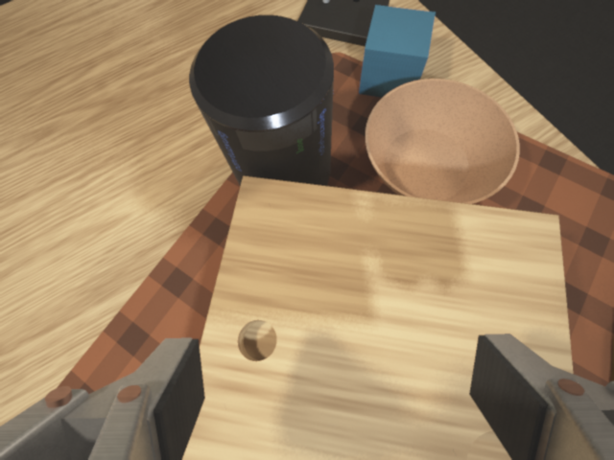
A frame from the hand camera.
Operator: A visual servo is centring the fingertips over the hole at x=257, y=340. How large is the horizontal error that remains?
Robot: 37mm
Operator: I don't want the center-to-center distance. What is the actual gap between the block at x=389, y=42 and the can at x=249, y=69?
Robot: 63mm
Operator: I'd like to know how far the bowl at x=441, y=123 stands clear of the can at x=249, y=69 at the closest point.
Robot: 23mm
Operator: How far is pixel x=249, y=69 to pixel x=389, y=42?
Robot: 138mm
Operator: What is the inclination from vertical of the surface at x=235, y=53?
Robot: 90 degrees
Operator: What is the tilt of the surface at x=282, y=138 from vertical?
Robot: 0 degrees
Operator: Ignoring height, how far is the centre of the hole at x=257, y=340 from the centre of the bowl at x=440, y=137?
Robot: 173mm
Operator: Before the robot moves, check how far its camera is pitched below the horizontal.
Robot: 70 degrees
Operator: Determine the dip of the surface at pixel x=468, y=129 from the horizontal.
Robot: 60 degrees
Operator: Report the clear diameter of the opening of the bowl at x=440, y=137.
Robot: 98mm
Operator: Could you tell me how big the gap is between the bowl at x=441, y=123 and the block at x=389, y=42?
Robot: 15mm
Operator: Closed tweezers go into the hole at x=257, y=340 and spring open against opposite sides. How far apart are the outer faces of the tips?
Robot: 19mm
